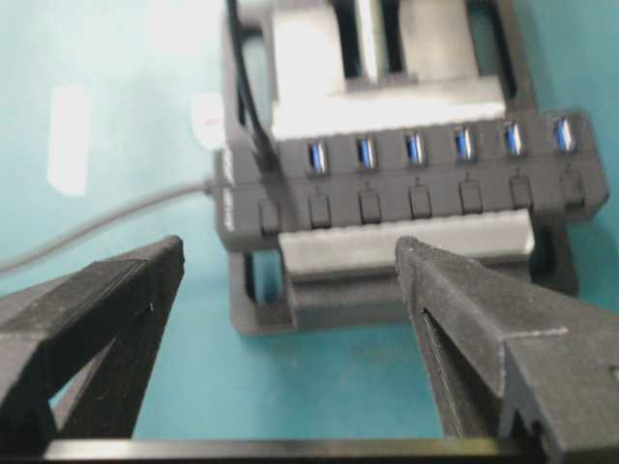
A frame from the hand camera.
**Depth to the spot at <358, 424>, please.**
~28.1cm

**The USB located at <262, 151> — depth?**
~24.7cm

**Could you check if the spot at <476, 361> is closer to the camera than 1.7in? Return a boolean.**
False

